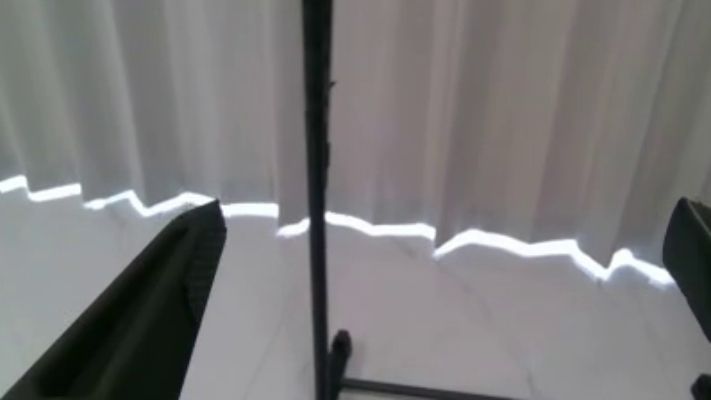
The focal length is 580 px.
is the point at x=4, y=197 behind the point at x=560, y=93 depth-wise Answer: Yes
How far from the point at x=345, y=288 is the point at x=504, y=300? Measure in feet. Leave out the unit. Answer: 1.2
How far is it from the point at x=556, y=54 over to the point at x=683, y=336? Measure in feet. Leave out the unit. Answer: 2.3
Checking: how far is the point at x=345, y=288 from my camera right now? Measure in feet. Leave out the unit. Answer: 4.3
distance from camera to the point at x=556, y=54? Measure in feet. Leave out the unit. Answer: 4.2
